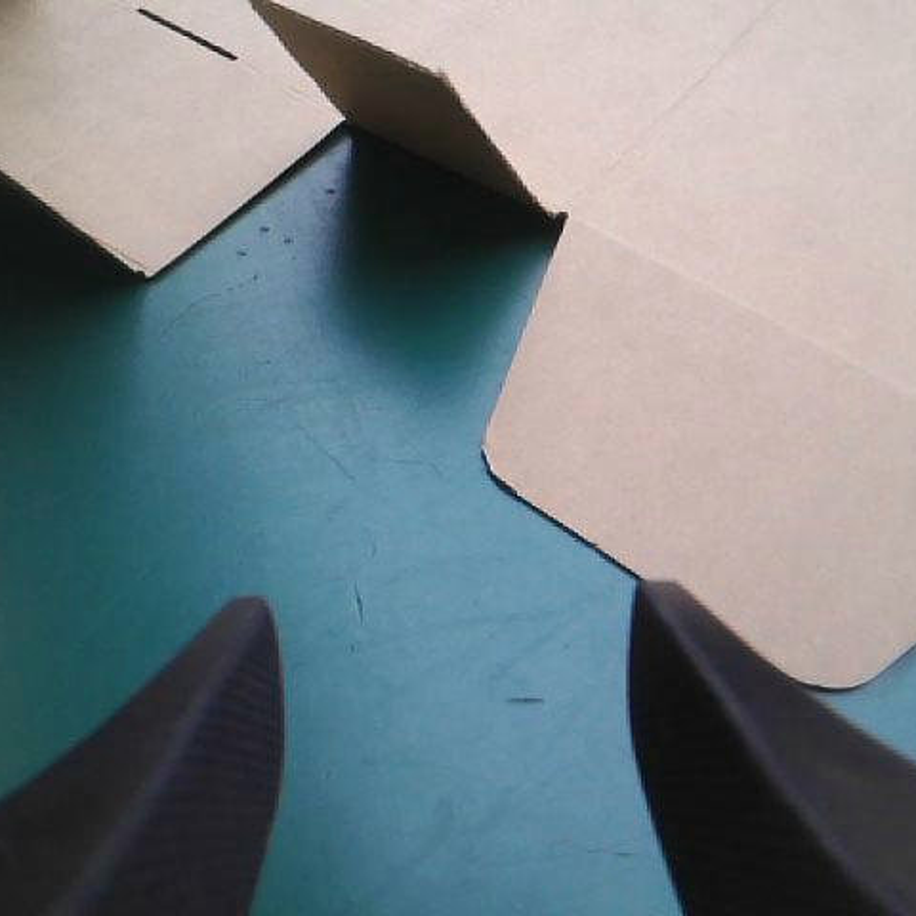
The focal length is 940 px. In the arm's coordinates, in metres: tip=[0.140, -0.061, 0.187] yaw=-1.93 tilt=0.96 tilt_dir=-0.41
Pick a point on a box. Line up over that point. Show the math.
Box: pixel (792, 287)
Spot straight below the gripper: (420, 843)
Offset right in the image ≈ 0.126 m
Offset up in the image ≈ 0.170 m
Image right, in the arm's axes = (cos(yaw), sin(yaw)) = (cos(-1.93), sin(-1.93)) = (-0.352, -0.936)
Image up, in the arm's axes = (-sin(yaw), cos(yaw)) = (0.936, -0.352)
Move = offset right × image right + offset up × image up = 0.126 × (-0.352, -0.936) + 0.170 × (0.936, -0.352) = (0.115, -0.178) m
New position = tip + move = (0.140, -0.061) + (0.115, -0.178) = (0.255, -0.239) m
Distance to move = √(0.115² + (-0.178)²) = 0.212 m
Lined up before moving (within 0.02 m)? 0.212 ≥ 0.02, so no
